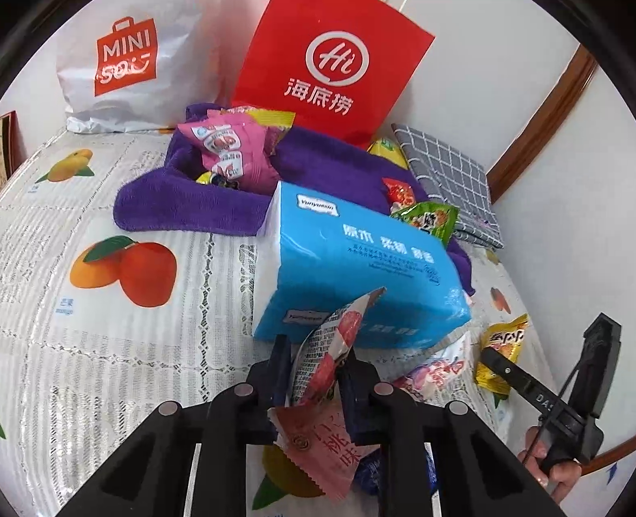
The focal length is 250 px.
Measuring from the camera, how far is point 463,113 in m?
0.434

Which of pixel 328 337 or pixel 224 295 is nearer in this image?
pixel 328 337

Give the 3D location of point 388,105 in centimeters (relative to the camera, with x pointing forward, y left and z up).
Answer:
(31.8, -10.7, 23.5)

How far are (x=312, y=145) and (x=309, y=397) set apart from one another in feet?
1.108

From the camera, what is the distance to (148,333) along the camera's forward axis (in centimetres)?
11.3

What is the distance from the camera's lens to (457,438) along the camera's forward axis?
0.153 feet

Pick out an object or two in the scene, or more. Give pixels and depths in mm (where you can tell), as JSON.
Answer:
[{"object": "pink peach-flavour snack packet", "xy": [328, 386], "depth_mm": 79}, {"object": "white shopping bag", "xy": [125, 66]}, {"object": "red paper bag", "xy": [332, 74], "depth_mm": 270}, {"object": "large pink bag", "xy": [231, 151], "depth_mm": 156}, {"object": "blue tissue pack", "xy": [357, 277], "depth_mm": 128}]

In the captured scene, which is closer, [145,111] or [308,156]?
[145,111]

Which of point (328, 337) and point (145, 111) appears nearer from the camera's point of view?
point (328, 337)

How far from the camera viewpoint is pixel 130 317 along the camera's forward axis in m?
0.113

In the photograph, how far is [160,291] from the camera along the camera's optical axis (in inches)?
5.24

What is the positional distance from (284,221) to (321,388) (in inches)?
3.42

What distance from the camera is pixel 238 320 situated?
14.6cm

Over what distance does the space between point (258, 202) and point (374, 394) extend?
14.8 cm

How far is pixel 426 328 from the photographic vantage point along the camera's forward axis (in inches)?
6.32

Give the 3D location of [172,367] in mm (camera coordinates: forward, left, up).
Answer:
(109, 79, -57)

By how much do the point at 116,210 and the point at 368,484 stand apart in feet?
0.795

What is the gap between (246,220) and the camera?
18.1cm
